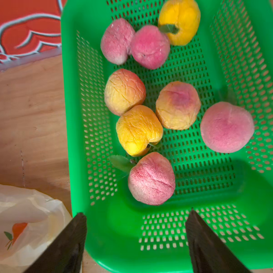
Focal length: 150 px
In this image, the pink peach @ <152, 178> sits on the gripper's right.
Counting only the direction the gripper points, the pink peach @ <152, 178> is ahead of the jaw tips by 8.8 cm.
